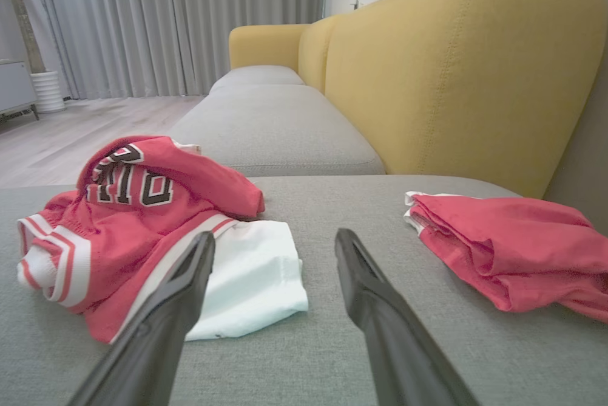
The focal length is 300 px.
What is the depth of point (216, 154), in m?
0.638
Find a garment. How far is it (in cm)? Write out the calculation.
Location: (115, 228)
Opposite edges: (45, 296), (207, 158)
Span in the image = sqrt((207 - 45)**2 + (296 - 158)**2) = 213 px
Physical span ~ 15.4 cm
Distance = focal length * physical span / span in the image = 300 * 15.4 / 213 = 21.7 cm
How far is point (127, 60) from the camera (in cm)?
333.6
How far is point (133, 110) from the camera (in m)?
2.832
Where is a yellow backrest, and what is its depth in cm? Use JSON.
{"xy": [463, 59], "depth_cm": 48.7}
